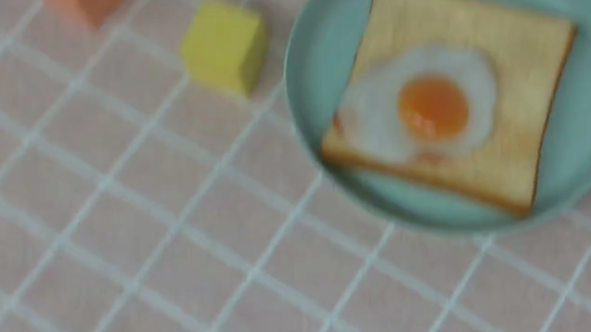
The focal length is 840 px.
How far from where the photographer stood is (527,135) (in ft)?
1.443

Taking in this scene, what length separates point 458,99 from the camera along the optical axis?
442mm

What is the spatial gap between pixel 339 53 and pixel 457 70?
7.0 cm

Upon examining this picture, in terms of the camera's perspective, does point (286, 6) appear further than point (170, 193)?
Yes

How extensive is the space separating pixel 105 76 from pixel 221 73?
0.242 feet

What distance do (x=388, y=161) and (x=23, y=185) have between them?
0.197 metres

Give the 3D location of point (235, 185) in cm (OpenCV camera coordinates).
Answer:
(-3.3, 1.1, 46.0)

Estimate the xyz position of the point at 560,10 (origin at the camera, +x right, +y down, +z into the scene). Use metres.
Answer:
(0.152, -0.089, 0.481)

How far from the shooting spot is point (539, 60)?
1.494 ft

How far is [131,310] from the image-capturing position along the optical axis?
43.9 cm

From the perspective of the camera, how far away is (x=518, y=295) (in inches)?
16.95

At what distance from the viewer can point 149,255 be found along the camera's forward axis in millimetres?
449

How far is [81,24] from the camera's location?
1.624 feet

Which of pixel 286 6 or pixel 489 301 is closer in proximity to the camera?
pixel 489 301

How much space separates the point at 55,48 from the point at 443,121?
224 mm

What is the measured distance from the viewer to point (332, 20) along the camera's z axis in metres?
0.485

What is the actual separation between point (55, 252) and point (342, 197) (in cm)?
15.5

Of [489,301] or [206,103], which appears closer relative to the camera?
[489,301]

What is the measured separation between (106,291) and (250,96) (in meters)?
0.132

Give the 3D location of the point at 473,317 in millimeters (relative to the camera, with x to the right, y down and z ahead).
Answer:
(92, 79, 428)

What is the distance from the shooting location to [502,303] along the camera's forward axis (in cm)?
43.0
